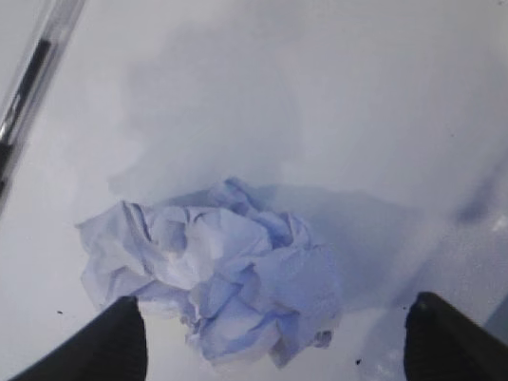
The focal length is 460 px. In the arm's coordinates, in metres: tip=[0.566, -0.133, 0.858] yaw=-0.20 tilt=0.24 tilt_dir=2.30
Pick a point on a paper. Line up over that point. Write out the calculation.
Paper: at (214, 276)
Where the gripper would land: (276, 297)
Error right in the image ≈ -0.020 m
Error up in the image ≈ 0.002 m
Image right, in the arm's axes = (cos(yaw), sin(yaw)) = (cos(-0.20), sin(-0.20)) = (0.980, -0.199)
Image up, in the arm's axes = (-sin(yaw), cos(yaw)) = (0.199, 0.980)
Move = error right · image right + error up · image up = -0.020 · (0.980, -0.199) + 0.002 · (0.199, 0.980) = (-0.019, 0.006) m
New position = tip + move = (0.566, -0.133) + (-0.019, 0.006) = (0.547, -0.127) m
Length of the move = √((-0.019)² + 0.006²) = 0.01992 m
Lined up before the move (within 0.02 m)? 0.01992 < 0.02, so yes
